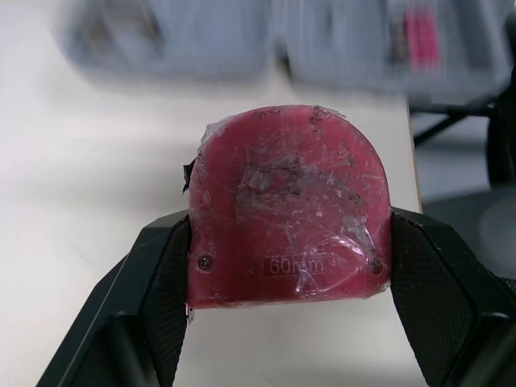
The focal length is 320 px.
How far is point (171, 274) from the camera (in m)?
0.075
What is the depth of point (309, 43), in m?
0.185
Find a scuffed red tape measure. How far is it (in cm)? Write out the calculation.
Location: (291, 205)
Endpoints: (189, 208), (389, 204)
Span in the image = √((389 − 189)² + (208 − 204)²) = 200 px
Physical span ≈ 5.7 cm
Distance = focal length × physical span / span in the image = 320 × 5.7 / 200 = 9.1 cm
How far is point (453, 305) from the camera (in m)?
0.063
